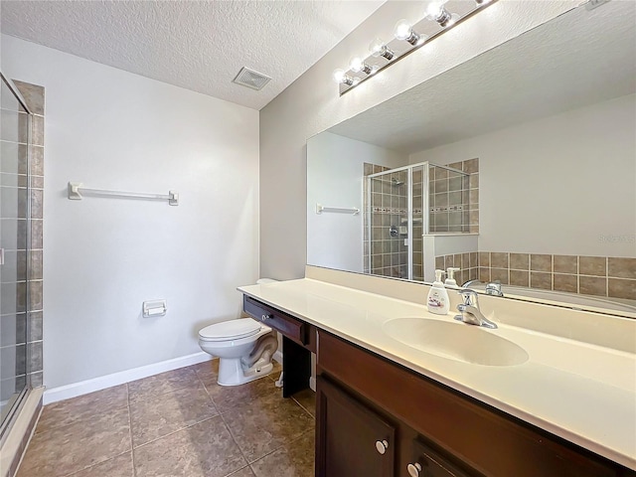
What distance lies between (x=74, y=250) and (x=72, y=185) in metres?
0.45

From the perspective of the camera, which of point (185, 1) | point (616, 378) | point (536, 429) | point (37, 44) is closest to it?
point (536, 429)

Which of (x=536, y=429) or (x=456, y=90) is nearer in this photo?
(x=536, y=429)

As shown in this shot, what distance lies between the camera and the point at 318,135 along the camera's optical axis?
1.93m

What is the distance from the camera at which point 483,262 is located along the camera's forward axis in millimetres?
1126

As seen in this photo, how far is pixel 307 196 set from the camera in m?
2.02

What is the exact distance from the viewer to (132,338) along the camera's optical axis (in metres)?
2.10

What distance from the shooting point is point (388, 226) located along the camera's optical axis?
1577 millimetres

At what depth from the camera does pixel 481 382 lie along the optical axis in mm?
611

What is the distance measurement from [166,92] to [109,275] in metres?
1.50

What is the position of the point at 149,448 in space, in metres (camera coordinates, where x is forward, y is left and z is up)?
(1.42, 0.88, -1.10)

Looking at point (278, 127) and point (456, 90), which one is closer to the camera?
point (456, 90)

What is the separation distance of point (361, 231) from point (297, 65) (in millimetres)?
1293

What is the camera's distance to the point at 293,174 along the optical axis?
220 cm

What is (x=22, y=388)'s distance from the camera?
1673 mm

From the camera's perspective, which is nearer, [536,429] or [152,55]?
[536,429]

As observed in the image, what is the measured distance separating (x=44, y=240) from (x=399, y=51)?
2.44m

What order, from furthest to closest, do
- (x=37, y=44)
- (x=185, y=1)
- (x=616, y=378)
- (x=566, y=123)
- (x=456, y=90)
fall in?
(x=37, y=44) > (x=185, y=1) > (x=456, y=90) > (x=566, y=123) > (x=616, y=378)

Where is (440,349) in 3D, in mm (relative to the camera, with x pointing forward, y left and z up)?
(1033, -467, -422)

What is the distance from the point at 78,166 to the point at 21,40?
788 mm

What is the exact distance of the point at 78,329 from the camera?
1903mm

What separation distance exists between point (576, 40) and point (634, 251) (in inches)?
28.0

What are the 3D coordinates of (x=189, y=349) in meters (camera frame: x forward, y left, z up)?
(2.33, 1.11, -0.95)
